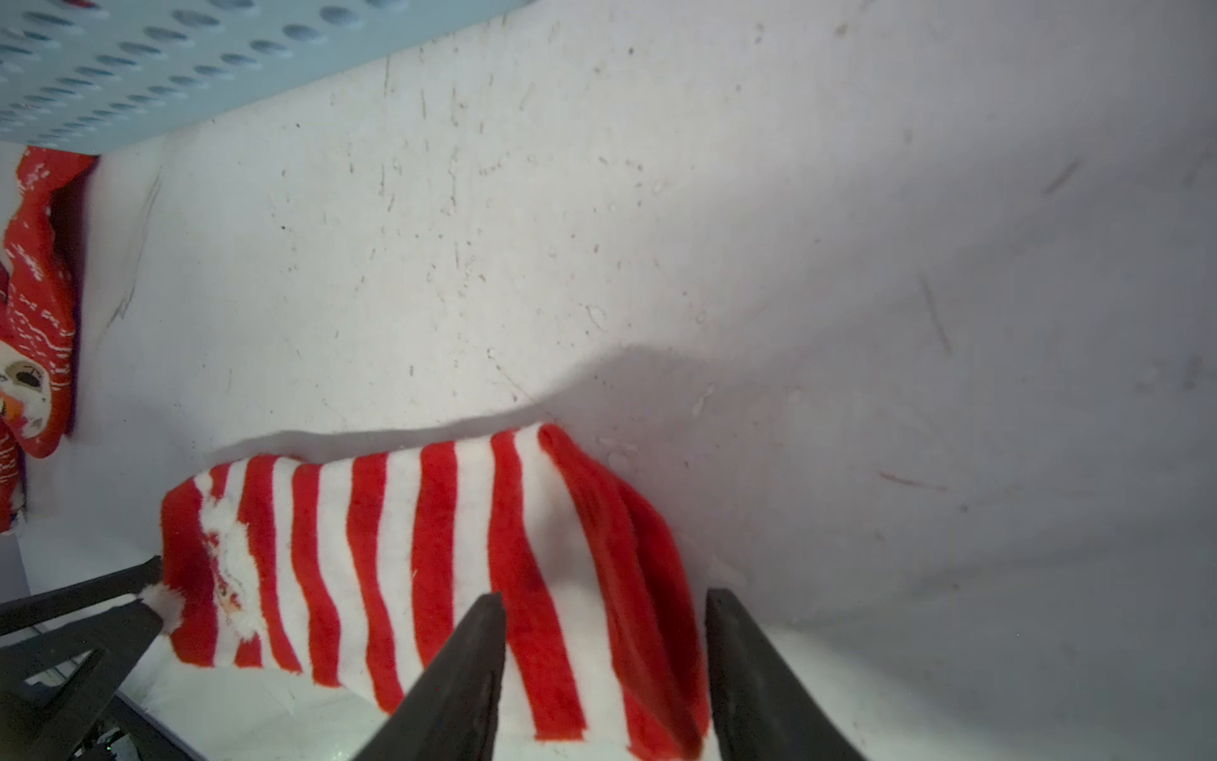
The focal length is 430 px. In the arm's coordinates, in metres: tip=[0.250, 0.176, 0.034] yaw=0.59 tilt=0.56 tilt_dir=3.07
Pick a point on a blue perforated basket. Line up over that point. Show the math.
Blue perforated basket: pixel (116, 72)
Spot straight below the gripper: (614, 599)
Gap right in the picture ≈ -0.153 m
Gap up in the picture ≈ 0.128 m
Picture right, in the arm's axes = (cos(yaw), sin(yaw)) = (cos(0.59), sin(0.59)) = (0.831, 0.556)
Picture up, in the arm's axes = (-sin(yaw), cos(yaw)) = (-0.556, 0.831)
Move = gap right × picture right + gap up × picture up = -0.153 × (0.831, 0.556) + 0.128 × (-0.556, 0.831) = (-0.198, 0.021) m
Goal = tip + move = (0.250, 0.176) + (-0.198, 0.021) = (0.052, 0.197) m
Distance to move = √((-0.198)² + 0.021²) = 0.199 m
Lined up before moving (within 0.02 m)? 0.199 ≥ 0.02, so no
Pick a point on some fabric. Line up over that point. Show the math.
Fabric: pixel (327, 566)
Spot straight below the gripper: (614, 599)
Gap right in the picture ≈ -0.112 m
Gap up in the picture ≈ -0.022 m (measured in the arm's xy plane; from this camera angle, the point appears above the landing spot)
Picture right, in the arm's axes = (cos(yaw), sin(yaw)) = (cos(0.59), sin(0.59)) = (0.831, 0.556)
Picture up, in the arm's axes = (-sin(yaw), cos(yaw)) = (-0.556, 0.831)
Move = gap right × picture right + gap up × picture up = -0.112 × (0.831, 0.556) + (-0.022) × (-0.556, 0.831) = (-0.081, -0.081) m
Goal = tip + move = (0.250, 0.176) + (-0.081, -0.081) = (0.169, 0.095) m
Distance to move = √((-0.081)² + (-0.081)²) = 0.115 m
Lined up before moving (within 0.02 m)? 0.115 ≥ 0.02, so no
